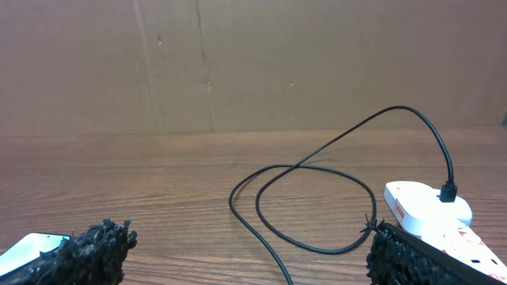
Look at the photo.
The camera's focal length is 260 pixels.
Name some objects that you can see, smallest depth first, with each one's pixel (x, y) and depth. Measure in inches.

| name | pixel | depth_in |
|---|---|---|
| white power strip | [417, 207] | 11.1 |
| white plastic object | [417, 207] | 11.1 |

